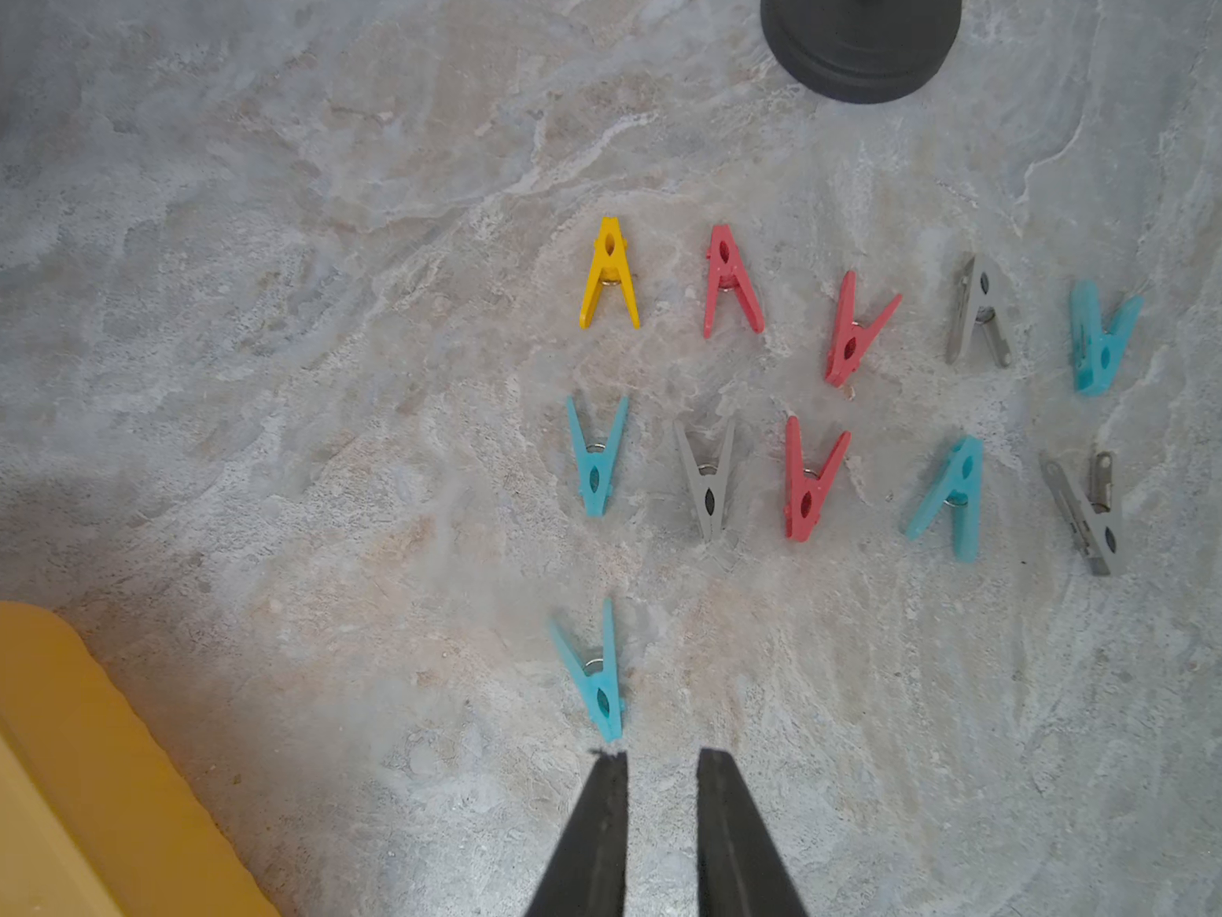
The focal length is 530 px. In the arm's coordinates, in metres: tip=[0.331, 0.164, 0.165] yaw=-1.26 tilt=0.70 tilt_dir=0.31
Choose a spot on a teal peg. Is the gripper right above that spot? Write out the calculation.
Teal peg: pixel (596, 675)
Spot straight below the gripper: (664, 676)
Offset right in the image ≈ -0.030 m
Offset up in the image ≈ 0.001 m
Image right, in the arm's axes = (cos(yaw), sin(yaw)) = (cos(-1.26), sin(-1.26)) = (0.306, -0.952)
Image up, in the arm's axes = (-sin(yaw), cos(yaw)) = (0.952, 0.306)
Move = offset right · image right + offset up · image up = -0.030 · (0.306, -0.952) + 0.001 · (0.952, 0.306) = (-0.008, 0.029) m
Goal = tip + move = (0.331, 0.164) + (-0.008, 0.029) = (0.323, 0.193) m
Length of the move = √((-0.008)² + 0.029²) = 0.030 m
Lined up (within 0.02 m)? 0.030 ≥ 0.02, so no
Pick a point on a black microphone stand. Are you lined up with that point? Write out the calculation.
Black microphone stand: pixel (860, 30)
Spot straight below the gripper: (664, 676)
Offset right in the image ≈ 0.105 m
Offset up in the image ≈ 0.316 m
Image right, in the arm's axes = (cos(yaw), sin(yaw)) = (cos(-1.26), sin(-1.26)) = (0.306, -0.952)
Image up, in the arm's axes = (-sin(yaw), cos(yaw)) = (0.952, 0.306)
Move = offset right · image right + offset up · image up = 0.105 · (0.306, -0.952) + 0.316 · (0.952, 0.306) = (0.333, -0.003) m
Goal = tip + move = (0.331, 0.164) + (0.333, -0.003) = (0.664, 0.161) m
Length of the move = √(0.333² + (-0.003)²) = 0.333 m
Lined up (within 0.02 m)? 0.333 ≥ 0.02, so no
